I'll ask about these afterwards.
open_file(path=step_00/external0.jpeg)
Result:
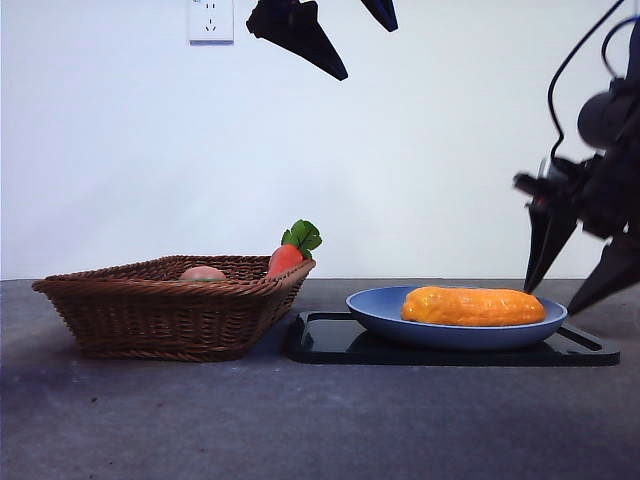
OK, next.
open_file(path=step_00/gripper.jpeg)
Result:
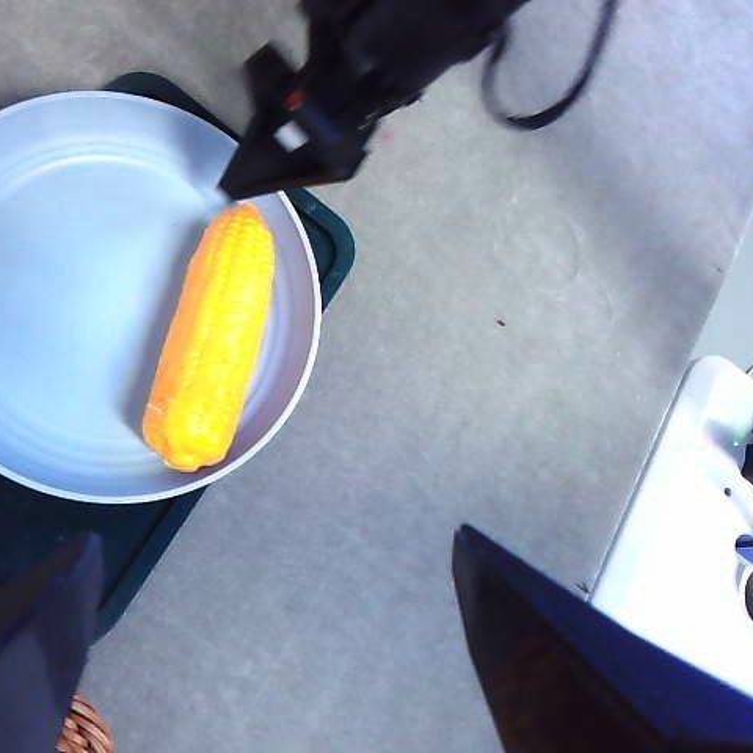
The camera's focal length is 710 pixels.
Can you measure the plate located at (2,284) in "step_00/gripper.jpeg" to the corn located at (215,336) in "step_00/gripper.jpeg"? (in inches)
approx 4.3 in

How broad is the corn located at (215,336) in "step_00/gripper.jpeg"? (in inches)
Something like 1.8 in.

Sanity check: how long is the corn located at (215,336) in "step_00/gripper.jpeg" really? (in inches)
Maybe 5.5 in.

